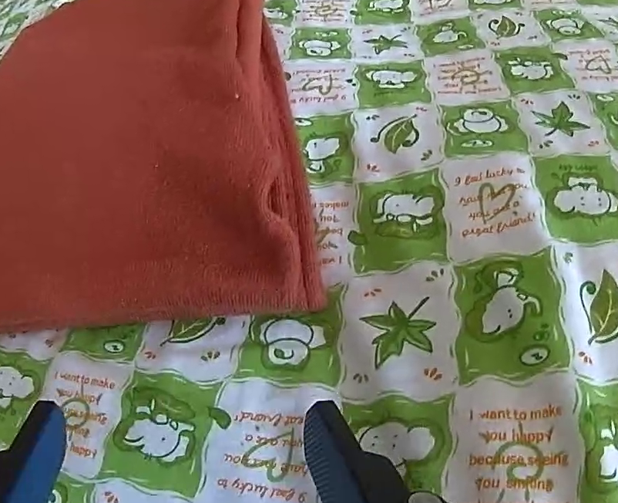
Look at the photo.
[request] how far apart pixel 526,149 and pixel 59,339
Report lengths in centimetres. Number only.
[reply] 22
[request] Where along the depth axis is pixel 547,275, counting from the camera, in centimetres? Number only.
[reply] 15
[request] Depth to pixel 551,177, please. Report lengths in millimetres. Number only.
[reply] 174
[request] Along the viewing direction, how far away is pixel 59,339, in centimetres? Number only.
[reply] 19
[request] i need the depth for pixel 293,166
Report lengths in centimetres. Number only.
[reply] 21
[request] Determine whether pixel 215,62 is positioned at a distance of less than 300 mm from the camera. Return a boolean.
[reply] True
